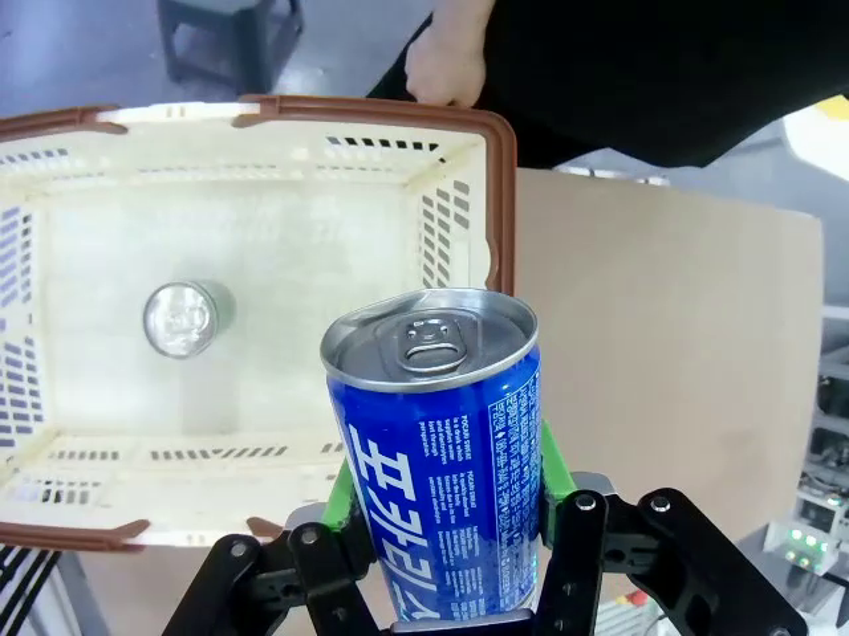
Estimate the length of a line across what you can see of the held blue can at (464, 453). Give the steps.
Physical span ≈ 4.5 cm
Endpoints: (348, 461), (540, 448)
Apparent span = sqrt((540 - 348)^2 + (461 - 448)^2) = 192 px
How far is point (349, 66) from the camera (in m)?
1.235
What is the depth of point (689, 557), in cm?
8.0
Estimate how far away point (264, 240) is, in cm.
42.2
